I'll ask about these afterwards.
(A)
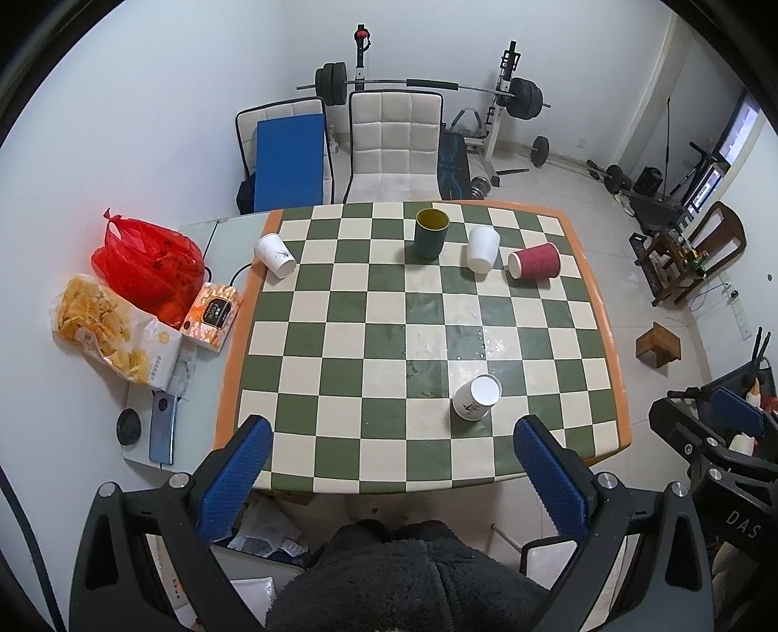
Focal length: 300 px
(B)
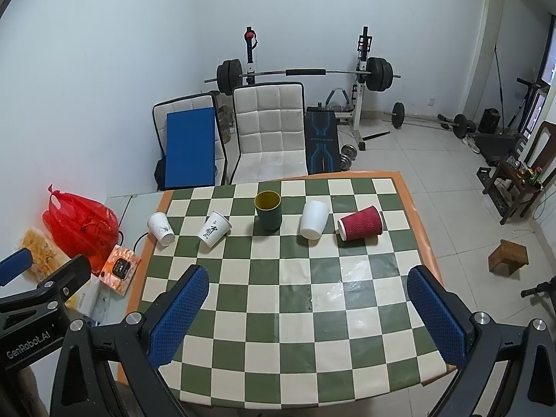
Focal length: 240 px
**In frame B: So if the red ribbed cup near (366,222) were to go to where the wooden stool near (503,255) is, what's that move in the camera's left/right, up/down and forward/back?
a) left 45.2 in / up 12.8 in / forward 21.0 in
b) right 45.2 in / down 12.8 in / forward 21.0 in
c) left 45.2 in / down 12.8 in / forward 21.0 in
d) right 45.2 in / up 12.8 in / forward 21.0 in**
b) right 45.2 in / down 12.8 in / forward 21.0 in

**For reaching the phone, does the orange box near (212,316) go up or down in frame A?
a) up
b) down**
b) down

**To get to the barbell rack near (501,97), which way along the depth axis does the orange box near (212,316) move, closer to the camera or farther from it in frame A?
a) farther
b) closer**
a) farther

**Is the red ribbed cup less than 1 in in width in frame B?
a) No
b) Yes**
a) No

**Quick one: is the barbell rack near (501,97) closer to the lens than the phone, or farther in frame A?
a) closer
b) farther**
b) farther

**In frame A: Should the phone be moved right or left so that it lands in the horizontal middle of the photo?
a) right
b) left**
a) right

